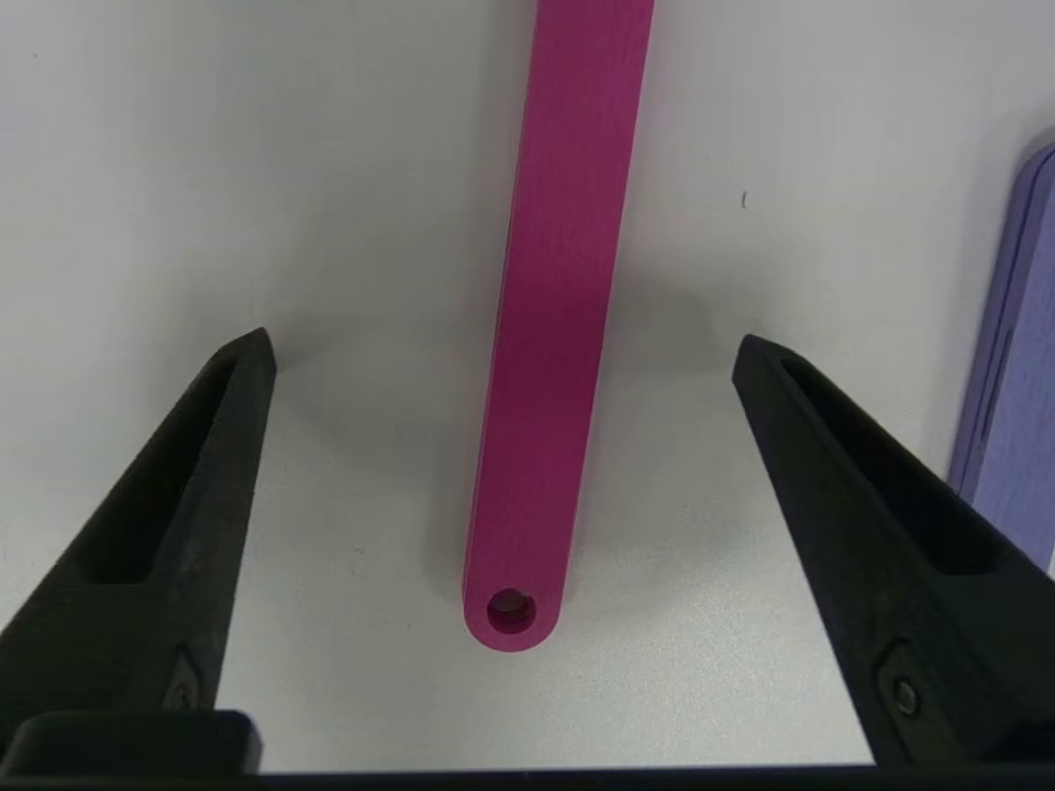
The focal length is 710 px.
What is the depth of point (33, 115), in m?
0.119
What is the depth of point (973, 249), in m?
0.128
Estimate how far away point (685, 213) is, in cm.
12.5
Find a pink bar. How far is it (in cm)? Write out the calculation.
Position in the image: (530, 512)
Opposite edges: (499, 314), (603, 329)
Apparent size = √((603 - 499)² + (329 - 314)²) = 105 px
True size ≈ 1.8 cm
Depth = focal length · true size / apparent size = 710 · 1.8 / 105 = 12.2 cm
